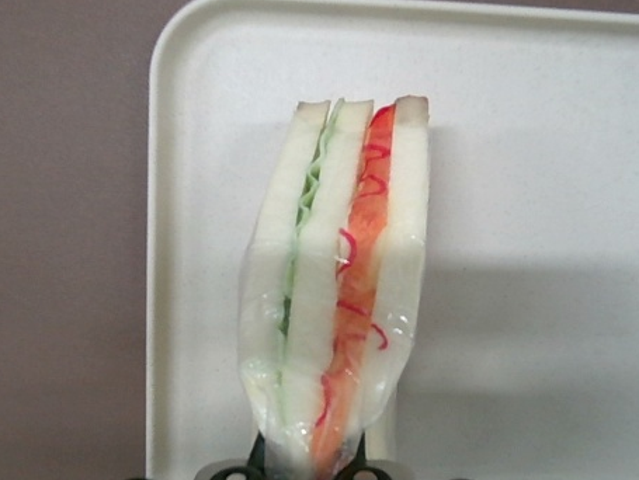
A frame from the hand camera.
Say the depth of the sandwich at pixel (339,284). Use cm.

roughly 15.3 cm

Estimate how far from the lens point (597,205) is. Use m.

roughly 0.213 m

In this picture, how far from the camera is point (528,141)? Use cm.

roughly 21.3 cm

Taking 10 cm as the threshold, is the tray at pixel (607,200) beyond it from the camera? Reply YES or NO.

YES

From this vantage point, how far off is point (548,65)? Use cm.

roughly 21.0 cm

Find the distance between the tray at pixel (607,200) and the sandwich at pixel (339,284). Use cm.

roughly 12.9 cm

